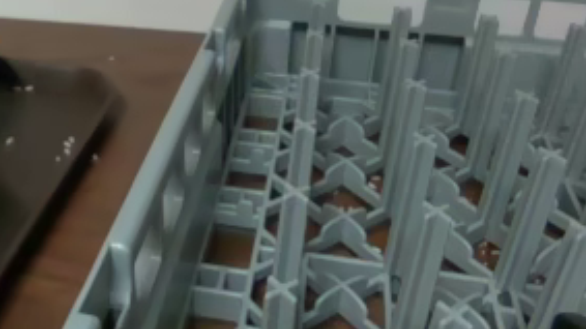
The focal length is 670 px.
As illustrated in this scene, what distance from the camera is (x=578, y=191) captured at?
0.422 meters

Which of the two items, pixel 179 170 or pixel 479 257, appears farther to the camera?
pixel 479 257

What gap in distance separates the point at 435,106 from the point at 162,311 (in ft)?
1.008

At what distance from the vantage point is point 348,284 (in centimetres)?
32.2

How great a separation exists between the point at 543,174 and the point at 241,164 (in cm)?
17.5

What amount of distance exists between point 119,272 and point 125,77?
0.340 metres

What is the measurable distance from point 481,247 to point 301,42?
0.669 feet

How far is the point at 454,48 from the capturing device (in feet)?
1.632

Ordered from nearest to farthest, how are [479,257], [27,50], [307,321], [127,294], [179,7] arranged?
[127,294] → [307,321] → [479,257] → [27,50] → [179,7]

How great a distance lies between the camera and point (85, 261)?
13.74 inches

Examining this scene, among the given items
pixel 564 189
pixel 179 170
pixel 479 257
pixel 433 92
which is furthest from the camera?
pixel 433 92

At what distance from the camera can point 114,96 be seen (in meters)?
0.478

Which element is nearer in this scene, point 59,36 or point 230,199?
point 230,199

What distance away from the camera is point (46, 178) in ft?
1.317

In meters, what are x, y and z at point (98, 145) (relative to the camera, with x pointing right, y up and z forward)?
(-0.132, 0.013, 0.441)

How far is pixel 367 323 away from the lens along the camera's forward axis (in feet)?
1.024

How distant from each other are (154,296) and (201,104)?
105 millimetres

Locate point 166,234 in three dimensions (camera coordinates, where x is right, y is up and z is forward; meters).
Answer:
(-0.051, -0.028, 0.268)

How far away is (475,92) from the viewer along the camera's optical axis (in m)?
0.467

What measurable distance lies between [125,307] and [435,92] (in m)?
0.347

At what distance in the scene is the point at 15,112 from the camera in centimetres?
46.0

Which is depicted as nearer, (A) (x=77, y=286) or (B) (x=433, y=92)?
(A) (x=77, y=286)

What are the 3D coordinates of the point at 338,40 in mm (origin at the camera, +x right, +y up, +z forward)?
(32, 92, 500)
